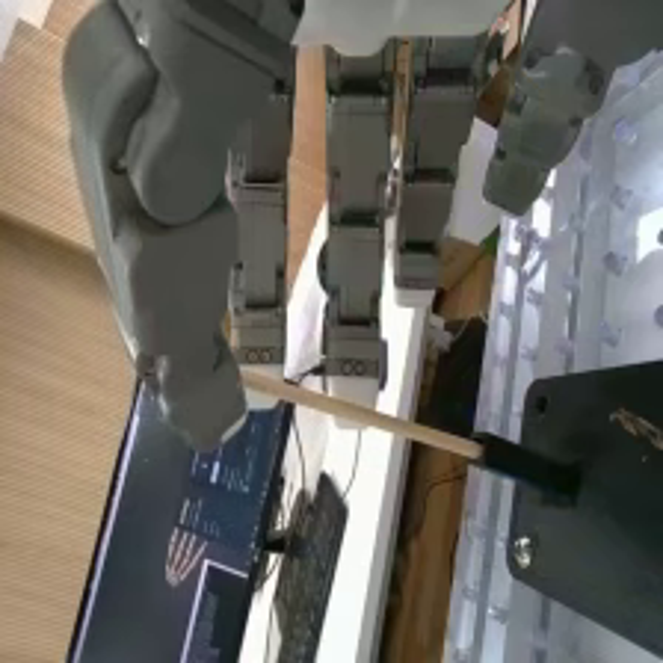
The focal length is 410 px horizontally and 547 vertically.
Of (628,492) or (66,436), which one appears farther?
(66,436)

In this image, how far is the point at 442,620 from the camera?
1.49m

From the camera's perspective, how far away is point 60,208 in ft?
7.47

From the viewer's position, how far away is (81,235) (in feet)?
7.52

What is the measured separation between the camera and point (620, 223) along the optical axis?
0.636ft

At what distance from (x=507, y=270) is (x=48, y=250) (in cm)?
278.9

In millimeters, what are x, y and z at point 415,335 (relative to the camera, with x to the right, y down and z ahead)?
(112, 6, 570)

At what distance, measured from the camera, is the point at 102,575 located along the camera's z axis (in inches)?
31.53

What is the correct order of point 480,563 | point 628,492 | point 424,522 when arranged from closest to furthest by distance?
point 628,492, point 480,563, point 424,522

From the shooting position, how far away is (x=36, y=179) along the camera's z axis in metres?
2.26

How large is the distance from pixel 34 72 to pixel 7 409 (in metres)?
1.46

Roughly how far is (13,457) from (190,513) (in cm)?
203.2

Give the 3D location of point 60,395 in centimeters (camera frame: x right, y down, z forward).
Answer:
(-157.0, 28.1, 229.6)

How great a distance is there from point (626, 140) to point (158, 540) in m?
0.88

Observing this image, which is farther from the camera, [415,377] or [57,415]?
[57,415]

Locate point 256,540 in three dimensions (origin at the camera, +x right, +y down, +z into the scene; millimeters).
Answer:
(-162, 322, 823)

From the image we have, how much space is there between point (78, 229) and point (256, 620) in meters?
2.02

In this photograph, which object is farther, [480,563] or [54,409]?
[54,409]

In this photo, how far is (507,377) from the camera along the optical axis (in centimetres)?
24.2

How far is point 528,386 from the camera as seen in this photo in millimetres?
225

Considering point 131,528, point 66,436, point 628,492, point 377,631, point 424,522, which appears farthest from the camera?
point 66,436

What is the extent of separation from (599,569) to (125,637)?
91.6 centimetres

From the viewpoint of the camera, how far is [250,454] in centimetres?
83.8
